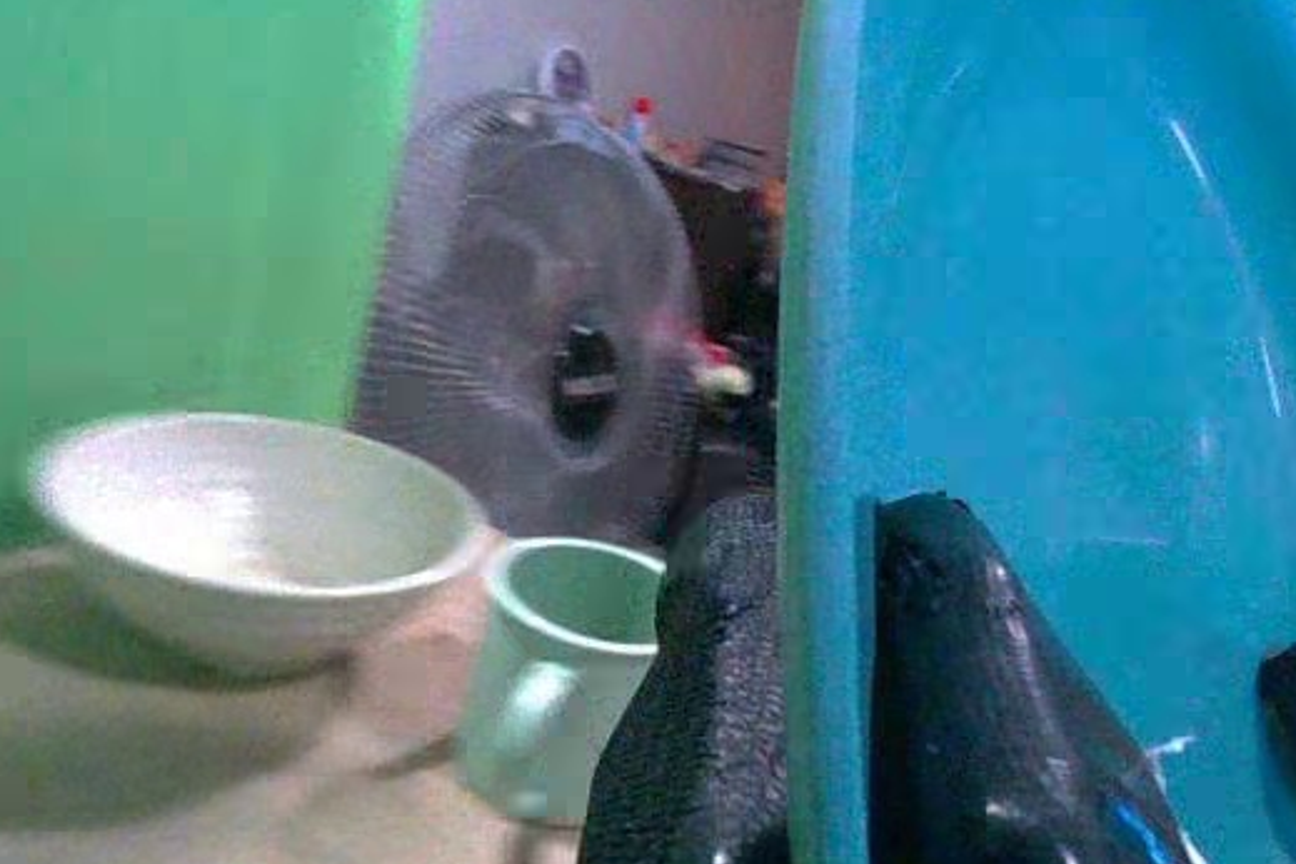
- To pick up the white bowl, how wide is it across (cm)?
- Approximately 14.5 cm
